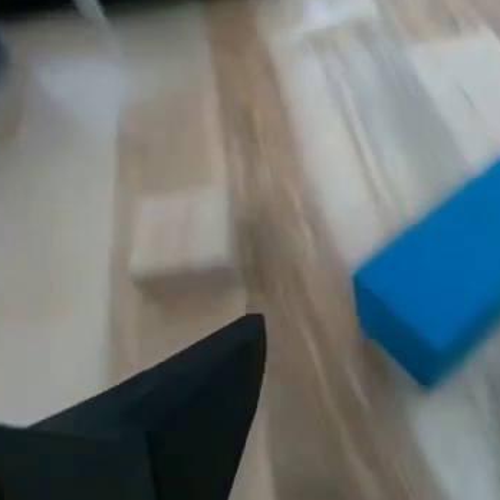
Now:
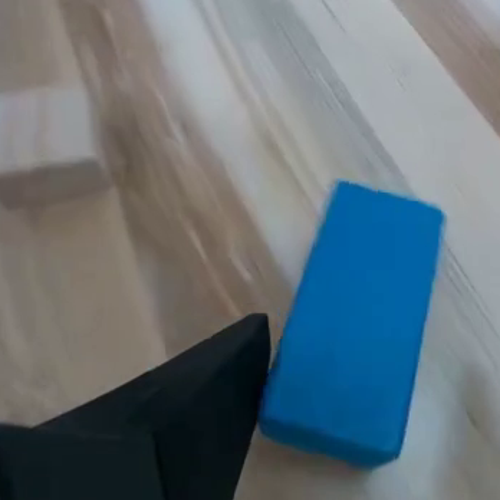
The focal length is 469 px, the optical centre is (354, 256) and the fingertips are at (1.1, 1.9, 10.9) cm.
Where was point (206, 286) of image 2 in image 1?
[319, 403]
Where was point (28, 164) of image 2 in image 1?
[170, 263]
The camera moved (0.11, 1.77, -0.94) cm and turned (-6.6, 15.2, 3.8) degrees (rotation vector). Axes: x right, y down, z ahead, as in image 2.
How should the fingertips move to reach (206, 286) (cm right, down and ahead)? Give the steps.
Same point in image 1: (319, 403)
Lens distortion: small
Without the rotation = (319, 403) rotated by (6.6, -15.2, -3.8) degrees = (200, 358)
Shift in y = 358 − 286 = 72 px
Pixels from centre = 358 − 256 = 102 px
Depth = (focal length × move down − pixels from centre × move ahead) / shift = (469 × 1.77 − 102 × (-0.94)) / 72 = (830.13 − (-95.88)) / 72 = 926.01 / 72 = 12.9 cm
Right of the camera = (x − centre x) × depth / focal length = (206 − 354) × 12.9 / 469 = -4.1 cm
Down from the camera = (y − centre y) × depth / focal length = (286 − 256) × 12.9 / 469 = 0.8 cm
Offset = (right, down, depth) − fingertips = (-4.1, 0.8, 12.9) − (1.1, 1.9, 10.9) = (-5.2, -1.1, 2.0) cm
Would the fingertips close on that exact spot? no
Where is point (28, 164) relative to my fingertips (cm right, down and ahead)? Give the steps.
Same point in image 1: (170, 263)
Lens distortion: small
Without the rotation = (170, 263) rotated by (6.6, -15.2, -3.8) degrees = (3, 224)
Shift in y = 224 − 164 = 60 px
Pixels from centre = 224 − 256 = -32 px
Depth = (focal length × move down − pixels from centre × move ahead) / shift = (469 × 1.77 − (-32) × (-0.94)) / 60 = (830.13 − 30.08) / 60 = 800.05 / 60 = 13.3 cm
Right of the camera ≈ -9.4 cm
Down from the camera ≈ -2.7 cm
Offset = (right, down, depth) − fingertips = (-9.4, -2.7, 13.3) − (1.1, 1.9, 10.9) = (-10.5, -4.6, 2.4) cm
Would the fingertips close on that exact spot? no
